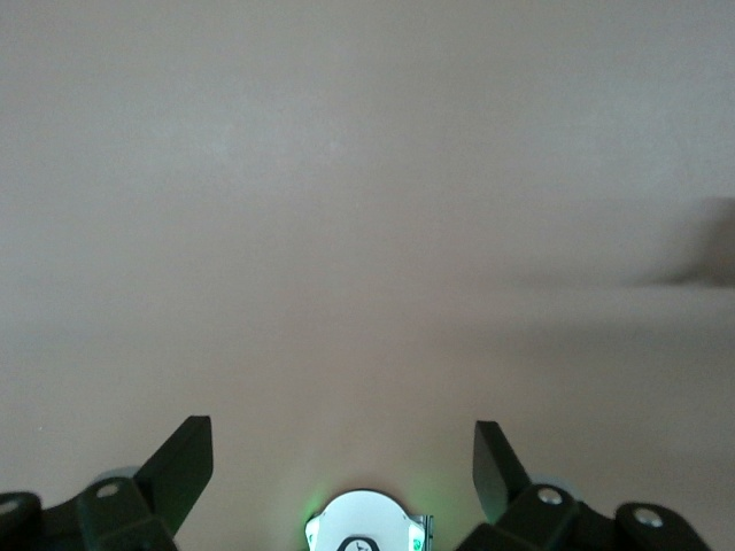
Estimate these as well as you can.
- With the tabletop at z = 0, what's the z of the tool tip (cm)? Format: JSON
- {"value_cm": 44.7}
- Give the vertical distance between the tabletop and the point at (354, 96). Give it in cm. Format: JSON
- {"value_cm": 0.0}
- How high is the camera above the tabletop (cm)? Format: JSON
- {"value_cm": 59.4}
